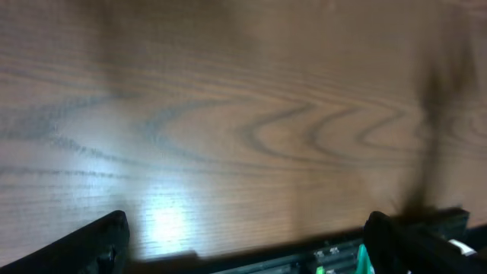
Operator: What's the approach-axis offset to the black rail at (319, 255) from the fingertips?
Robot: Roughly 18.4 cm.
Operator: Side of the black rail at (319, 255) with respect to the end effector: left or right?
Robot: right
